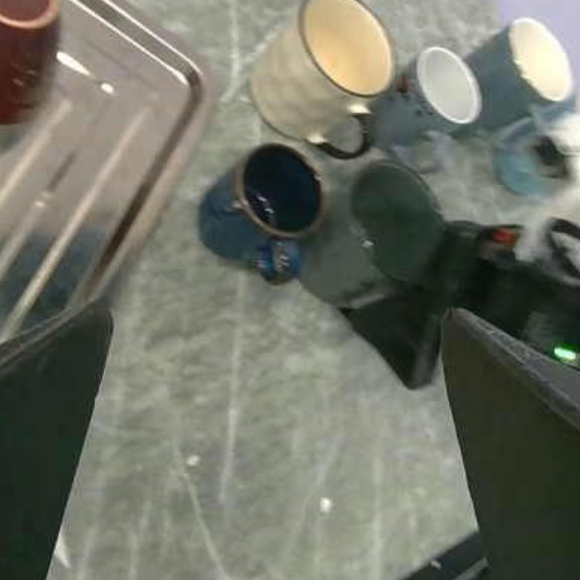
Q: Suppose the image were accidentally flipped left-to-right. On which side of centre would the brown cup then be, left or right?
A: right
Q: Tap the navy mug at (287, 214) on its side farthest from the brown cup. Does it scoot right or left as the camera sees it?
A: left
